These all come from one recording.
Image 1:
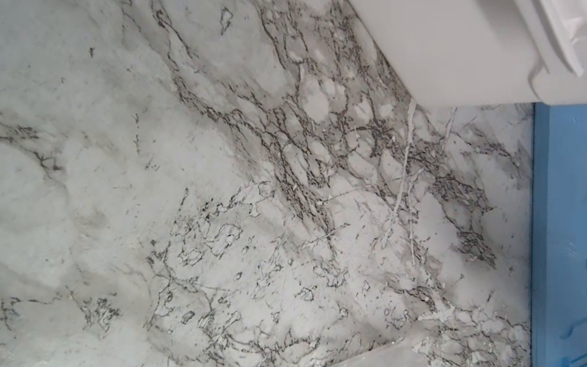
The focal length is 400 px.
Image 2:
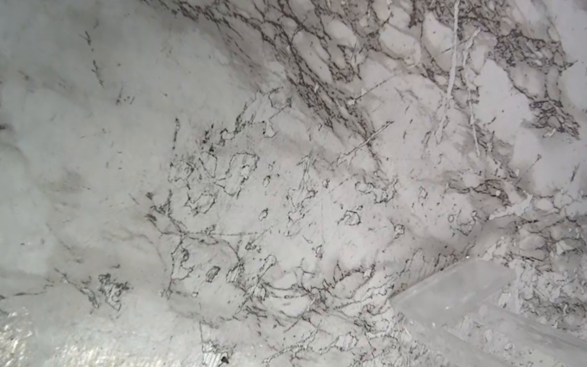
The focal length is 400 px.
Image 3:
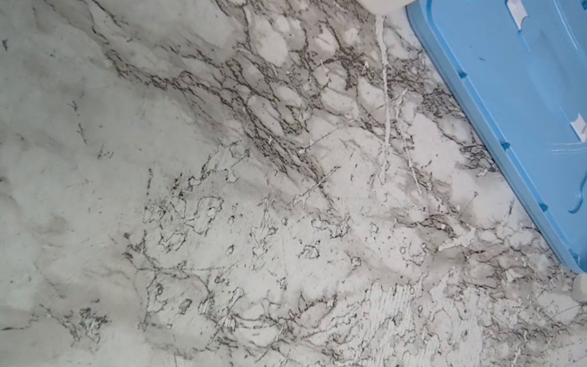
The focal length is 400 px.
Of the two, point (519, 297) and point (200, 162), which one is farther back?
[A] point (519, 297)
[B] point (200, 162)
[A]
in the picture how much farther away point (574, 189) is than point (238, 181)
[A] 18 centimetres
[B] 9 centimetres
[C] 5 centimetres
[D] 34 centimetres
[A]
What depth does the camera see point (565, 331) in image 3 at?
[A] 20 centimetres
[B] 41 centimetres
[B]
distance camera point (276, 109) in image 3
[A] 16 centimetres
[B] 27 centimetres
[B]
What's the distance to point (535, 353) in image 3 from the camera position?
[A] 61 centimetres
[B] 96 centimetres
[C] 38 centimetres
[C]
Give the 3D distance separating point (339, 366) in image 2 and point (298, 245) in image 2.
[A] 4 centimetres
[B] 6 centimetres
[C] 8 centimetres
[C]
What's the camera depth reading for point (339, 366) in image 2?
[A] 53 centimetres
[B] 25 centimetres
[B]
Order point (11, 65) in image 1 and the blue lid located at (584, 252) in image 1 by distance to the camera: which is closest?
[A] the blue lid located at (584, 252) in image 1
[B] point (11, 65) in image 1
[B]
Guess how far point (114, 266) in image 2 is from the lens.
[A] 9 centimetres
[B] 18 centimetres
[B]
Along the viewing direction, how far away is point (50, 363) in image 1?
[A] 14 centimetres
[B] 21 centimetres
[B]
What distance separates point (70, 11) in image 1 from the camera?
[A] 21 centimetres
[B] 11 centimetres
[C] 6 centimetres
[A]
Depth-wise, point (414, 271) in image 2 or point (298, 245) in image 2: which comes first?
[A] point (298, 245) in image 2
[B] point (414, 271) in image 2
[A]
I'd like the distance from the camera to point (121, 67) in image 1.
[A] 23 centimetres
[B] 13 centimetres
[A]
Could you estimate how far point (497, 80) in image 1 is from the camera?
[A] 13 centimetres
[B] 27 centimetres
[B]
